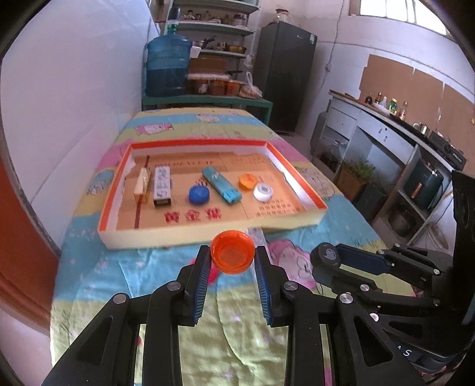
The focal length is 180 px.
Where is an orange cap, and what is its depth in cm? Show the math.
Pixel: (233, 249)
Edge pixels: (232, 230), (232, 274)
Span in pixels = 274 - 230 = 44 px
Real span: about 3.1 cm
Depth = focal length * real span / span in pixels = 180 * 3.1 / 44 = 12.7 cm
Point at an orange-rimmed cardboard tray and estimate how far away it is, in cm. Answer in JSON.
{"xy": [129, 223], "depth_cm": 21.1}
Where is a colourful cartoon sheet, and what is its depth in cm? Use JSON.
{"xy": [231, 347], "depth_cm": 12.7}
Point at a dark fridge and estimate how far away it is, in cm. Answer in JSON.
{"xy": [284, 78], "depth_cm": 173.2}
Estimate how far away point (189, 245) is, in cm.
20.2
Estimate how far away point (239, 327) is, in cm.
14.4
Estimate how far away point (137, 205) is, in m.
0.236
